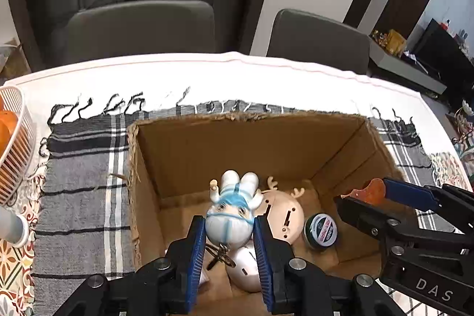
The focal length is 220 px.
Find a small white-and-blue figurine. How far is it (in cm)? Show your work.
Pixel: (230, 214)
Endpoints: (210, 208), (253, 212)
Span in the image = sqrt((253 - 210)^2 + (212 - 208)^2) = 43 px
Real span ≈ 2.2 cm
Distance = focal length * real span / span in the image = 220 * 2.2 / 43 = 11.3 cm
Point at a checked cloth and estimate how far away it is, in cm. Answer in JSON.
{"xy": [82, 231], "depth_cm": 23.5}
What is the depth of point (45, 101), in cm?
32.7
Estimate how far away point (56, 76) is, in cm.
36.7
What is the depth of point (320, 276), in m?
0.071
